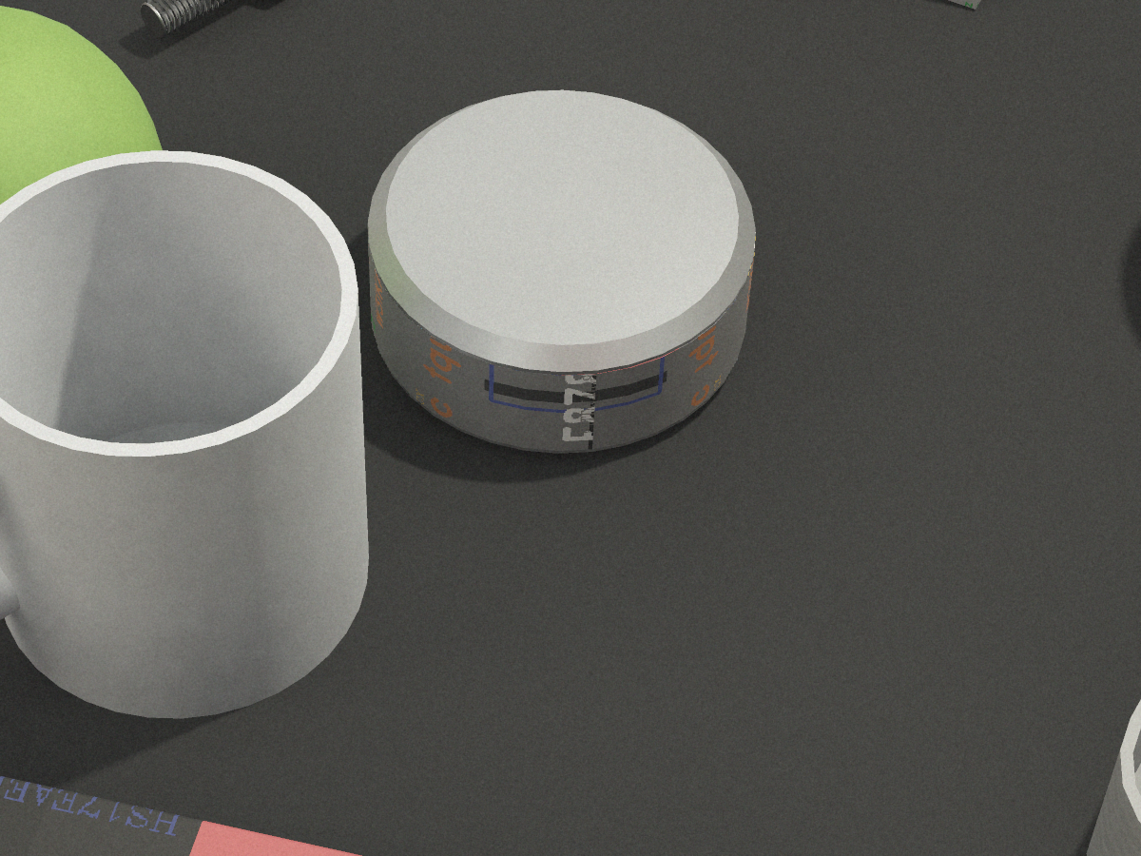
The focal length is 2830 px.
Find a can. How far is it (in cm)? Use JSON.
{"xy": [560, 270], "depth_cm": 60.7}
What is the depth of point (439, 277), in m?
0.60
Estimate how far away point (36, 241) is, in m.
0.56
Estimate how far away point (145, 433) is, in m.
0.61
